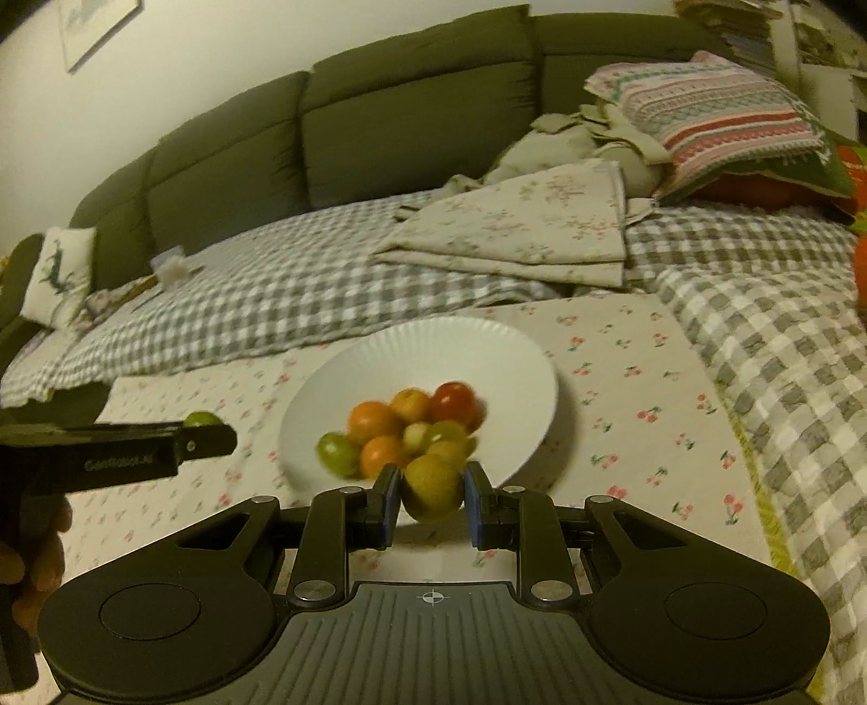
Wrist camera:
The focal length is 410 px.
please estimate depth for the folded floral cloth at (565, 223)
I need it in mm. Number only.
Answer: 458
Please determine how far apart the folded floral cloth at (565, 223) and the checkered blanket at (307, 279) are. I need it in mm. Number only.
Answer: 337
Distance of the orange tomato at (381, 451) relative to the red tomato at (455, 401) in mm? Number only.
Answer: 67
